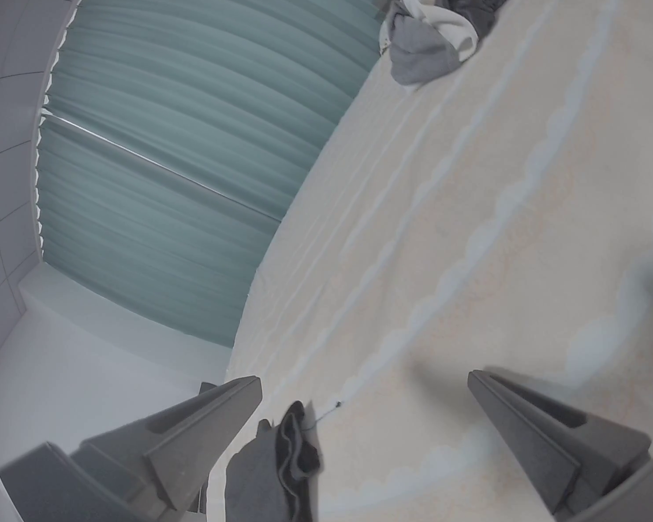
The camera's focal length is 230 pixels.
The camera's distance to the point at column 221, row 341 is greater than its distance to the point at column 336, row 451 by 217.7 centimeters.
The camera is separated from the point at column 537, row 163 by 8.3 centimeters.
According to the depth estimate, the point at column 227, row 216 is 163.0 centimeters from the camera.
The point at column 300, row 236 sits 56.0 centimeters from the camera.
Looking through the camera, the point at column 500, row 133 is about 11.1 centimeters away.
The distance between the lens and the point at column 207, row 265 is 182.8 centimeters.
